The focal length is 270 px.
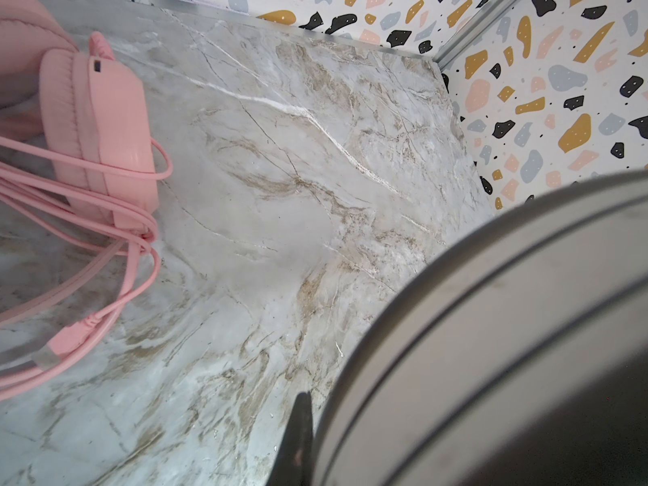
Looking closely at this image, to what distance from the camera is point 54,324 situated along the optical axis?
0.639ft

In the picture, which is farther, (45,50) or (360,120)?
(360,120)

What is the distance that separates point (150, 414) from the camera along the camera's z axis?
0.210 metres

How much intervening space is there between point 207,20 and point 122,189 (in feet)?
0.862

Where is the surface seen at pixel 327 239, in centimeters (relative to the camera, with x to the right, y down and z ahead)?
(0.4, -0.2, 34.3)

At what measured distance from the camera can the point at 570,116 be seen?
0.528 m

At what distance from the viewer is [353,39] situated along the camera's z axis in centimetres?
50.1

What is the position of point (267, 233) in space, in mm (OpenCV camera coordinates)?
(-62, -9, 302)

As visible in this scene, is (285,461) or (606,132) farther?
(606,132)

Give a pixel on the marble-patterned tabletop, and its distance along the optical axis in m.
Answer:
[277,252], 0.302 m

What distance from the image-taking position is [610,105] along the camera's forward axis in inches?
19.20

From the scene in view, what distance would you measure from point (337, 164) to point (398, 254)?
151mm

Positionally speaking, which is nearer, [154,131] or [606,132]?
[154,131]

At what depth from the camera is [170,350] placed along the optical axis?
0.227m

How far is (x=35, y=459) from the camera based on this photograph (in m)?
0.173

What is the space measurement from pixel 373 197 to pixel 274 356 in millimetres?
250

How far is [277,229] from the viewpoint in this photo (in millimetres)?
309

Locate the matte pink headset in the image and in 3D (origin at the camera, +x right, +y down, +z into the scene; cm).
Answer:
[96,126], at (-12.7, -6.1, 15.6)

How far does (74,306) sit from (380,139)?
1.390 feet
